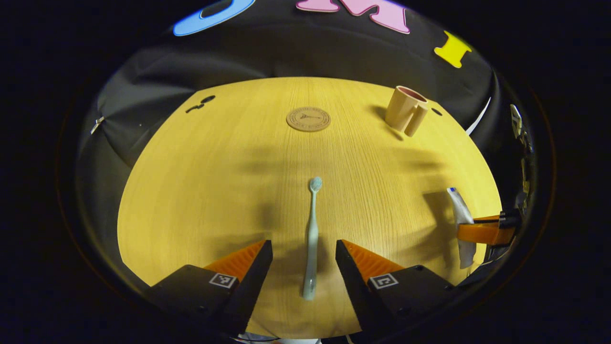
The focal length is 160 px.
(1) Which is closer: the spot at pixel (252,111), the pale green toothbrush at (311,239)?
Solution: pale green toothbrush at (311,239)
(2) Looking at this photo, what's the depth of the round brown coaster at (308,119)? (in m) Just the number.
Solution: 0.282
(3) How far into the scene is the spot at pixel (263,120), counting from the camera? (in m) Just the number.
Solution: 0.279
